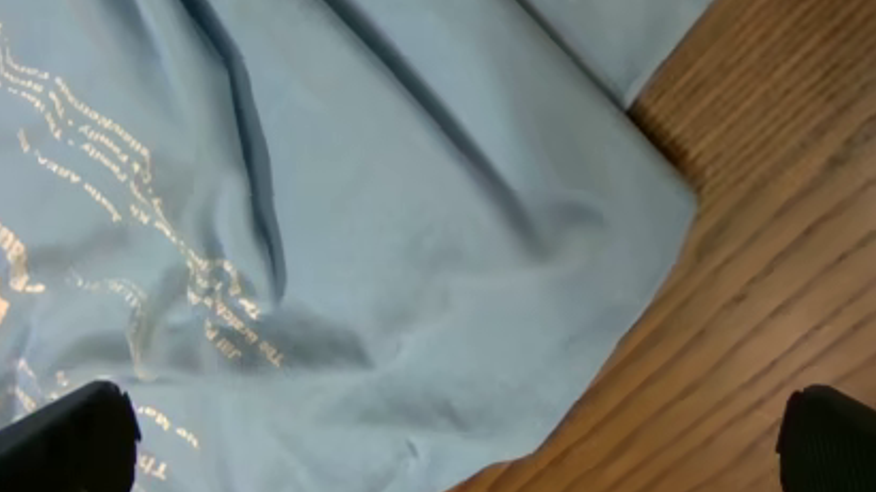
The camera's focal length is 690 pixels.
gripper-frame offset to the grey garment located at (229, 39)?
left: 76 millimeters / up: 15 millimeters / forward: 153 millimeters
